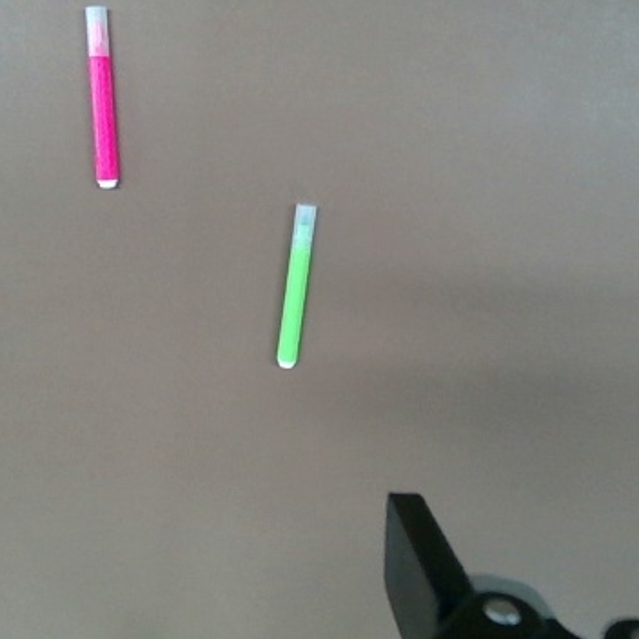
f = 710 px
A bar sliding in from the left side of the image would reach which one last, the light green pen at (307, 211) or the magenta pen at (97, 15)?
the light green pen

Would a hand coming straight in from the right edge of the frame pass the light green pen at (307, 211)'s horizontal position before reaching the magenta pen at (97, 15)'s?
yes

